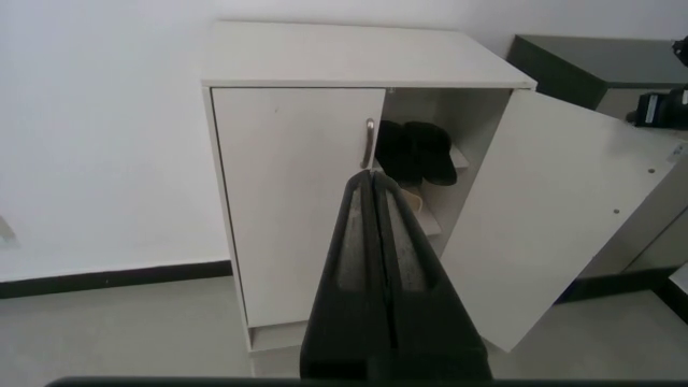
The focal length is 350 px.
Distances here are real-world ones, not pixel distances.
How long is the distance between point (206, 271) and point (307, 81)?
773 mm

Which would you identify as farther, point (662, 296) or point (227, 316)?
point (662, 296)

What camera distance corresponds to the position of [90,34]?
1.996ft

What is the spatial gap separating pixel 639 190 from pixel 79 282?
1272 mm

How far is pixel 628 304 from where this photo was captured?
47.42 inches

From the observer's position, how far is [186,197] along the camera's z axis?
85.7 cm

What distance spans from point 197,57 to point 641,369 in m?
1.481

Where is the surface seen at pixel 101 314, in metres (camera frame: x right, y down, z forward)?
(-0.652, 0.317, 0.948)

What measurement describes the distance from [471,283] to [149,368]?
810mm

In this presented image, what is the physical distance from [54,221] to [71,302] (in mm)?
270

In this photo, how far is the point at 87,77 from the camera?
0.649 metres

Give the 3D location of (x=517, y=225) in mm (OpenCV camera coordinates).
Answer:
(333, 52, 663)

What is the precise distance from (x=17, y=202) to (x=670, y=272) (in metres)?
1.947

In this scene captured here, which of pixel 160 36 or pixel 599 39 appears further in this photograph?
pixel 599 39

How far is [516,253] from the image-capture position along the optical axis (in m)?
0.692

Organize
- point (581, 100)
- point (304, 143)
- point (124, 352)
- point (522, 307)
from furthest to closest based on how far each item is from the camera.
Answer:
point (124, 352)
point (522, 307)
point (581, 100)
point (304, 143)

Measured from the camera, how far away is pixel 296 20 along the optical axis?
658mm

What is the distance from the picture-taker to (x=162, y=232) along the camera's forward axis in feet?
3.003

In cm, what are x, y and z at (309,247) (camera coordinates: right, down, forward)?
(-6.3, 9.6, 67.2)

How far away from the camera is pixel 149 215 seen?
34.34 inches

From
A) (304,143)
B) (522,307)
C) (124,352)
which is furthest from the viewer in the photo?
(124,352)

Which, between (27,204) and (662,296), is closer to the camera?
(27,204)

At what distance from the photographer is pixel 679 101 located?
16.44 inches
